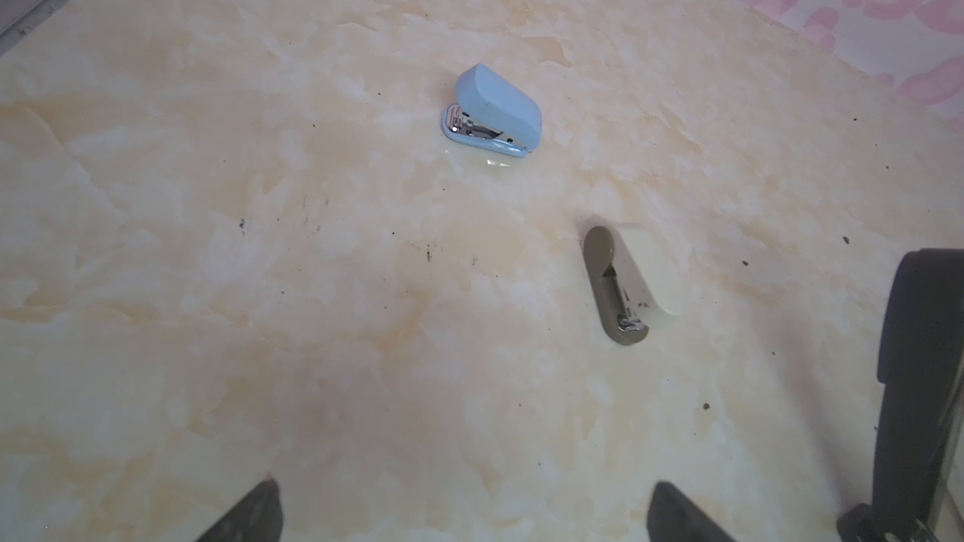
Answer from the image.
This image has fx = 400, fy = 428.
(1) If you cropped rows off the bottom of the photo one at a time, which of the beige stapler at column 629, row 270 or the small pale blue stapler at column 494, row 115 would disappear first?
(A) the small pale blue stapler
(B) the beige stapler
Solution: B
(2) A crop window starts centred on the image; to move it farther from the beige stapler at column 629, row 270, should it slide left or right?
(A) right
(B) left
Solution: B
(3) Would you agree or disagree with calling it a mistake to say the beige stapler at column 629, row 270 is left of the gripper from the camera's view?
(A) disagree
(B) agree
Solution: B
